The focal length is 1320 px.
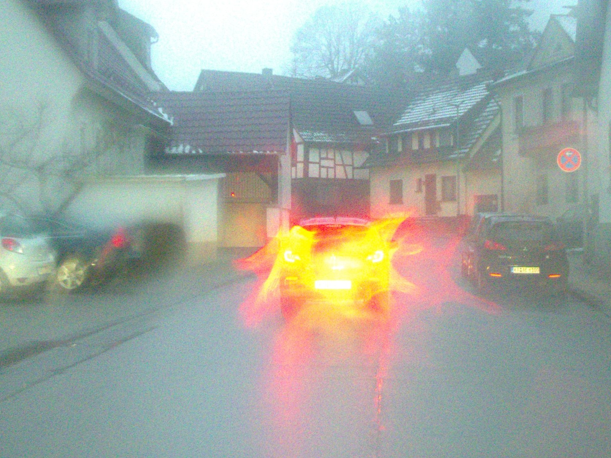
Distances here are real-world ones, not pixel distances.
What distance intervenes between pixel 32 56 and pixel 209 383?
78.2 ft

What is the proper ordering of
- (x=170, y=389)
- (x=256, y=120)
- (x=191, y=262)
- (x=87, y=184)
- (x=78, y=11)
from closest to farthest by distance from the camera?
(x=170, y=389), (x=87, y=184), (x=191, y=262), (x=78, y=11), (x=256, y=120)

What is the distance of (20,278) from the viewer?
20.7m

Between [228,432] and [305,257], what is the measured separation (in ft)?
31.7

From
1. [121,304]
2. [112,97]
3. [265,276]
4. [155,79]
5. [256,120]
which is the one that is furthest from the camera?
[155,79]

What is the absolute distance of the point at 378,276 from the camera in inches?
733

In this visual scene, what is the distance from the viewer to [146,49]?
51049 millimetres

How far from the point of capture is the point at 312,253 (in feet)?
61.4

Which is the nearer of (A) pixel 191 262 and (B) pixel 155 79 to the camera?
(A) pixel 191 262

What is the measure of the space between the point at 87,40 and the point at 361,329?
19.3 metres

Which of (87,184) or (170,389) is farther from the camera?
(87,184)

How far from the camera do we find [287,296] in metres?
18.7

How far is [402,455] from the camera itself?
850 centimetres

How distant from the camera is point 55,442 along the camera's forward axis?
8856mm

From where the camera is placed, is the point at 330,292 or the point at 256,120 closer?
the point at 330,292

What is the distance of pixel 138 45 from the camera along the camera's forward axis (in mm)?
50884

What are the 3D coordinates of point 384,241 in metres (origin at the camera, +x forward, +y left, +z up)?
(18.76, -1.11, -0.17)

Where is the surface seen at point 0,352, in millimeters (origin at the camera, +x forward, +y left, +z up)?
(13198, 3059, -1231)

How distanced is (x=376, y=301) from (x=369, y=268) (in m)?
0.67

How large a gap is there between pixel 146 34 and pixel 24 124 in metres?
18.7

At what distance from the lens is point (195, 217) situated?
109 ft

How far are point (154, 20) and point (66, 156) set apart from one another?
62.3ft

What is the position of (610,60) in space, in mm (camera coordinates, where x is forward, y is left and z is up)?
(31975, -7398, 4056)
